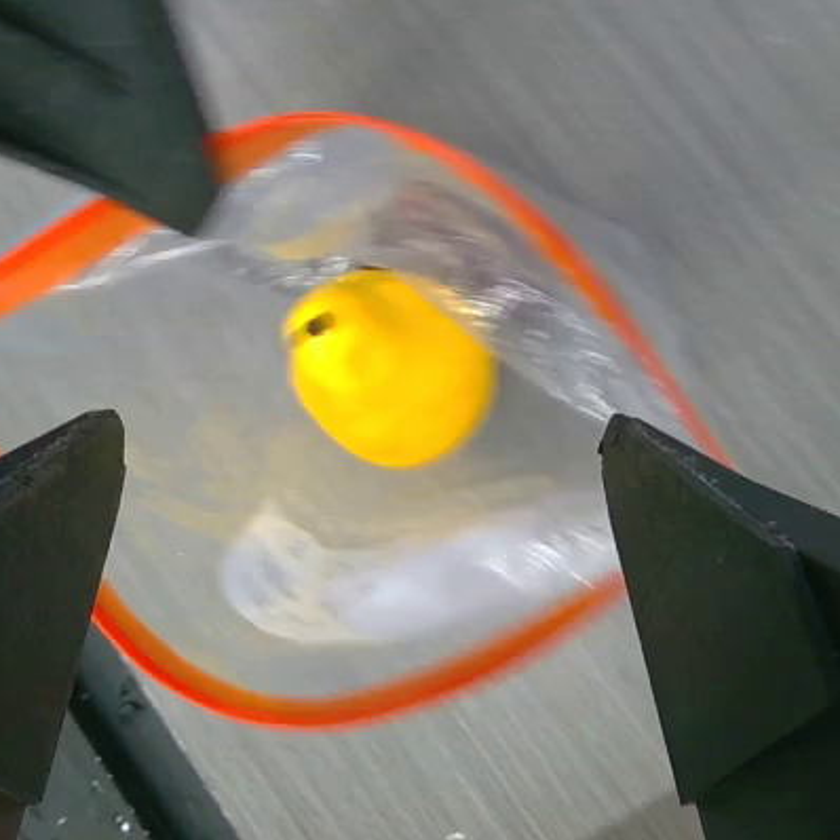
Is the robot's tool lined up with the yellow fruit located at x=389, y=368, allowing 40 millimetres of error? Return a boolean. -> false
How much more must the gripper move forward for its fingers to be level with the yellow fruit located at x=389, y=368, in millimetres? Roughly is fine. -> 85 millimetres
